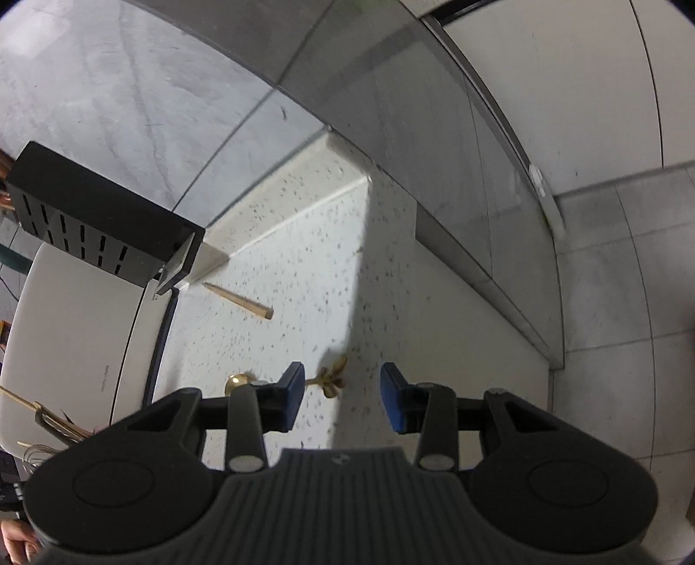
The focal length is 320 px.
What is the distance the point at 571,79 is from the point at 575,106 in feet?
0.267

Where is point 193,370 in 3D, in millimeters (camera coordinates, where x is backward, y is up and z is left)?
(-330, -89, 168)

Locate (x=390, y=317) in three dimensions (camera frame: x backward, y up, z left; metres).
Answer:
(-0.197, -0.016, -0.029)

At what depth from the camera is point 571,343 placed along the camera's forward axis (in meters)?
0.717

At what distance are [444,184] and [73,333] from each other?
21.96 inches

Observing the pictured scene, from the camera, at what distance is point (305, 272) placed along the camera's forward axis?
227mm

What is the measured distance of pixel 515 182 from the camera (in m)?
0.600

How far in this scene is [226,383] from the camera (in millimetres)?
242

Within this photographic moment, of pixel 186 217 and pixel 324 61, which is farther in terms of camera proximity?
pixel 186 217

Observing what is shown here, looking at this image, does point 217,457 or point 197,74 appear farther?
point 217,457

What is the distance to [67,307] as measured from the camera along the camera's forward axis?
1.229 feet

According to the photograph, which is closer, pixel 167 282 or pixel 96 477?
pixel 96 477

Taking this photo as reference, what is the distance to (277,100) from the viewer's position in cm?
17.8

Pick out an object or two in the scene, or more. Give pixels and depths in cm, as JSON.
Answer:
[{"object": "gold spoon", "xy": [324, 380], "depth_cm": 16.2}]

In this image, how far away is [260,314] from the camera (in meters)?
0.244

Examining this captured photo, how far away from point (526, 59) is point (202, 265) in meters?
0.721

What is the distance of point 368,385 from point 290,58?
220mm

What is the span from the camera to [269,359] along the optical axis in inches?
8.65
